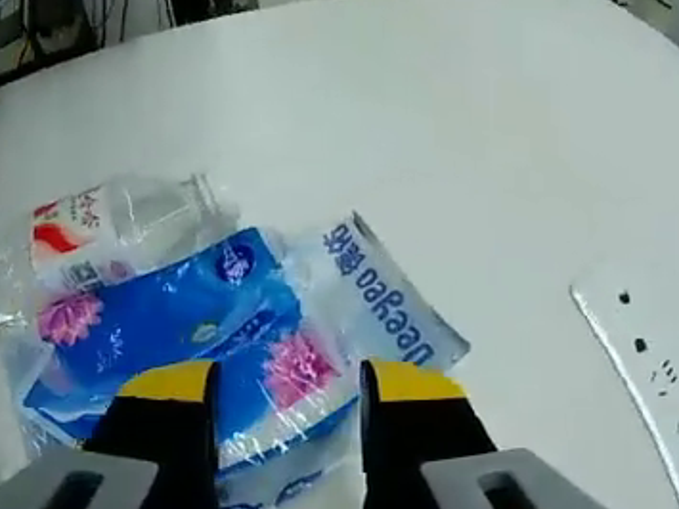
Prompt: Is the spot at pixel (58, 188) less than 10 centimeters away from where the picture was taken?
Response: nope

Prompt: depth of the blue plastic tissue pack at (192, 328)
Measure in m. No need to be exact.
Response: 0.17 meters

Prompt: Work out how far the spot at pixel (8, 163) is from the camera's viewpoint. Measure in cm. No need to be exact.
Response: 27 centimeters

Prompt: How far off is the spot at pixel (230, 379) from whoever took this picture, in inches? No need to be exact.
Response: 6 inches

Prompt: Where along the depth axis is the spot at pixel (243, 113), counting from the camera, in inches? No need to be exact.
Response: 12 inches

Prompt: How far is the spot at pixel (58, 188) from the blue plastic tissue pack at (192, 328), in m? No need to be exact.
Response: 0.19 meters

